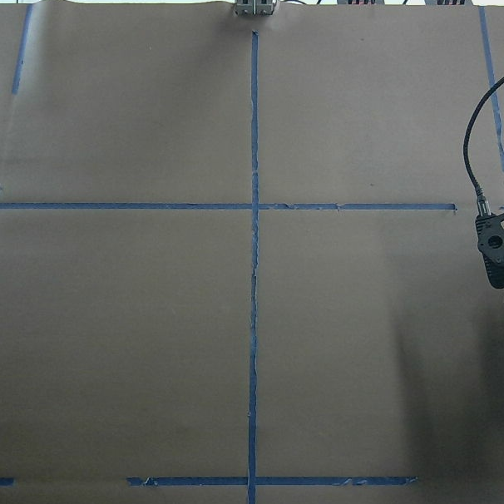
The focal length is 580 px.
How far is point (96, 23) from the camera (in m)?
1.020
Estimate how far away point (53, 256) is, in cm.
86.4
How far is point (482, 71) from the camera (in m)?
0.988
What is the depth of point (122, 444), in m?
0.770
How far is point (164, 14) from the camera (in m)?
1.026
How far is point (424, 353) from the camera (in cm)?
82.0
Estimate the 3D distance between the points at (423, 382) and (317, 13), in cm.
66.7
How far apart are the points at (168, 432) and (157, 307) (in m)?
0.177
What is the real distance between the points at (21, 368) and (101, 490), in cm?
20.2
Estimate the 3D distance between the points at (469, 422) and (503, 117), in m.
0.506
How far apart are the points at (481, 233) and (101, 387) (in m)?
0.528
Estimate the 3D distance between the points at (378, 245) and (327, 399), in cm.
24.6
